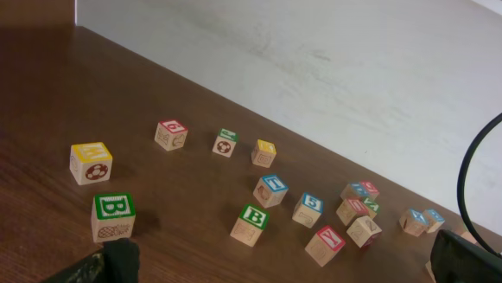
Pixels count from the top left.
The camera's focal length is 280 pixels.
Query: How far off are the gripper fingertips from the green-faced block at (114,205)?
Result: 21.4 cm
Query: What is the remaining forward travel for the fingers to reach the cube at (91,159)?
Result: 18.1 cm
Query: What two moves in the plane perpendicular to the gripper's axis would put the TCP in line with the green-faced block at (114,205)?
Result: Left 14.6 cm / down 8.1 cm
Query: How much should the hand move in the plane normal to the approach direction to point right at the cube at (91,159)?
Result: Left 18.9 cm / down 5.9 cm
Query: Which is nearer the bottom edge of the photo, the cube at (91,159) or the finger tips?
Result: The finger tips
